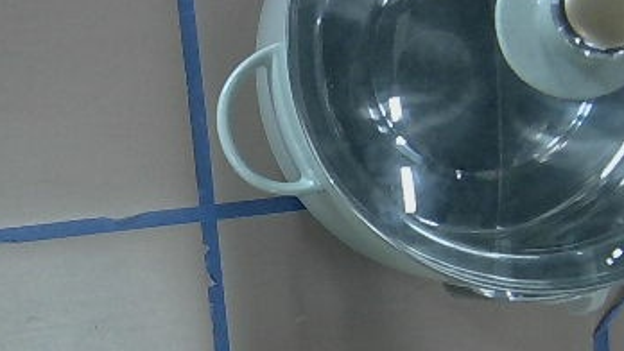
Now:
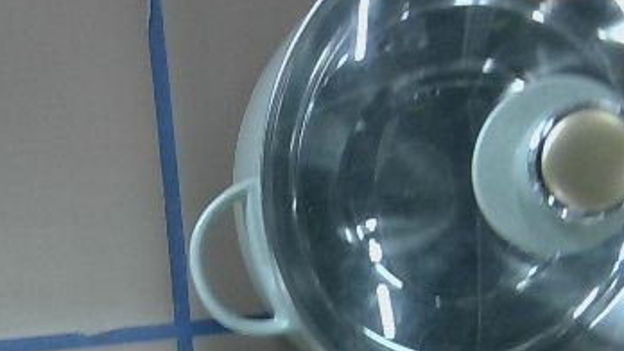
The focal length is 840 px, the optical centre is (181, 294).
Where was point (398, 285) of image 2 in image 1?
[420, 160]
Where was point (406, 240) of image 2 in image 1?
[427, 117]
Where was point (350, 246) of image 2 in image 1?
[373, 122]
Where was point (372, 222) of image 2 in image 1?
[394, 101]
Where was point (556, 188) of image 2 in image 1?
[580, 28]
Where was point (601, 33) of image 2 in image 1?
out of view
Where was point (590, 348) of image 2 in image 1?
[608, 208]
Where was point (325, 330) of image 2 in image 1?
[351, 188]
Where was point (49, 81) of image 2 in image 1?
out of view
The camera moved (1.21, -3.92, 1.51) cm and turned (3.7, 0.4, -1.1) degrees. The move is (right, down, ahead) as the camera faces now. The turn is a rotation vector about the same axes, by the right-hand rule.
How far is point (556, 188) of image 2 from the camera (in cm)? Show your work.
In image 1: (580, 28)
Lens distortion: small
With the camera's turn undone = (580, 28) rotated by (-3.7, -0.4, 1.1) degrees = (570, 95)
Shift in y = 95 - 188 = -93 px
Pixels from centre = 95 - 294 = -199 px
Depth = (focal length · move down - pixels from centre · move ahead) / shift = (840 · (-3.92) - (-199) · 1.51) / (-93) = (-3292.8 - (-300.49)) / (-93) = -2992.31 / (-93) = 32.2 cm
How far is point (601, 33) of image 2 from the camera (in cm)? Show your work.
In image 1: out of view, so can't triangulate
Depth by eye ≈ 40.3 cm
